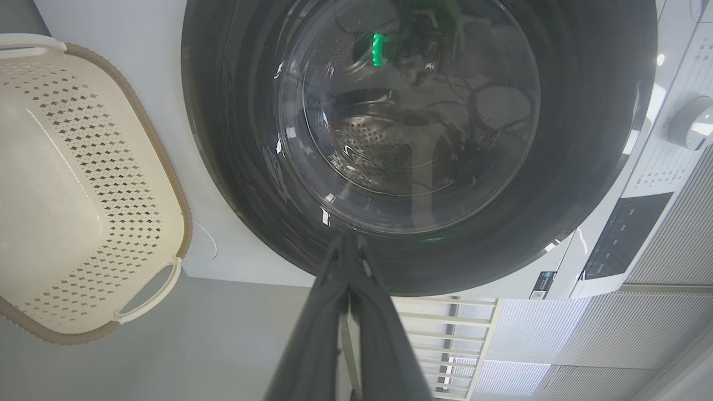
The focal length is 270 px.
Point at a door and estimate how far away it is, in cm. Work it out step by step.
Position in the image: (585, 140)
Endpoints: (200, 148), (623, 148)
Apparent span = 623 - 200 = 423 px
Real span ≈ 44.0 cm
Distance from the camera = focal length · real span / apparent span = 270 · 44.0 / 423 = 28.1 cm
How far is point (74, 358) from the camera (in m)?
0.35
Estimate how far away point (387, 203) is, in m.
0.38
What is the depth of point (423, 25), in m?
0.27
